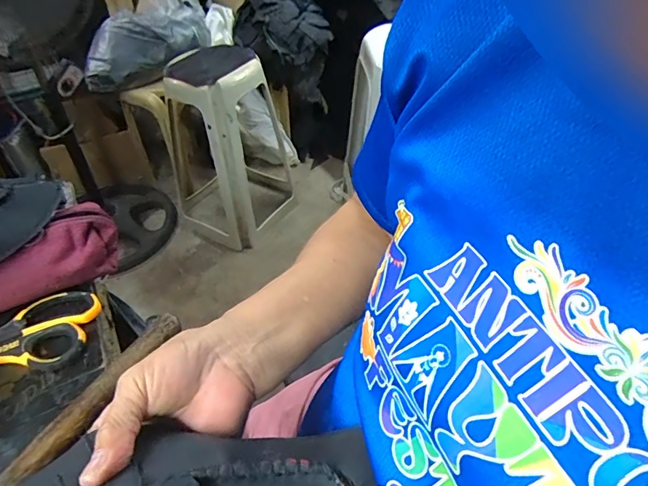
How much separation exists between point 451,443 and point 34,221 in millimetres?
401

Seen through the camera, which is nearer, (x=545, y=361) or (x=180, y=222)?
(x=545, y=361)

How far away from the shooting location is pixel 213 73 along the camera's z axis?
1.232 meters

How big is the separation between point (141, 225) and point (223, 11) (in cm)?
78.8

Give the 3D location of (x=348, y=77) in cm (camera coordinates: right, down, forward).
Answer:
(9.3, -65.1, 179.4)

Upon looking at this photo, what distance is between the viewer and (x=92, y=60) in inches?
53.96

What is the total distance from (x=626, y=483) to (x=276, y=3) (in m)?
1.517

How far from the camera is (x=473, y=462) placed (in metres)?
0.187

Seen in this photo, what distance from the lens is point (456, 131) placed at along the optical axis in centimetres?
20.6

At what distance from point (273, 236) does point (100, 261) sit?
3.608 ft

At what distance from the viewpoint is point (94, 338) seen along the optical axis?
399 millimetres

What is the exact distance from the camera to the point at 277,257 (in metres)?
1.507

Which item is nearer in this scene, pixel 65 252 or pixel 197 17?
pixel 65 252

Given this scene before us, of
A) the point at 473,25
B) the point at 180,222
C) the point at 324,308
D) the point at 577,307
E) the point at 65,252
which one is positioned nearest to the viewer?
the point at 577,307

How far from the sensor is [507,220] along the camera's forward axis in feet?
0.609

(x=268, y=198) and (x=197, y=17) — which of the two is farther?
(x=268, y=198)

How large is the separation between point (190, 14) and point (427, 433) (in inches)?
60.49

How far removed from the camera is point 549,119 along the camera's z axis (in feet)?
0.569

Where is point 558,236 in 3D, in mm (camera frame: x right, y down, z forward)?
(85, -2, 171)

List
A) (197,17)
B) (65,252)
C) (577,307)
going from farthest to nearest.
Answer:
(197,17) → (65,252) → (577,307)

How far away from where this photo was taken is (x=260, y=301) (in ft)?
1.051

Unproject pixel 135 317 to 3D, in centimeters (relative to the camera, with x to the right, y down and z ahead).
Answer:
(-29.9, 11.8, 69.5)

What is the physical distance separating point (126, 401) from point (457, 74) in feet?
0.779
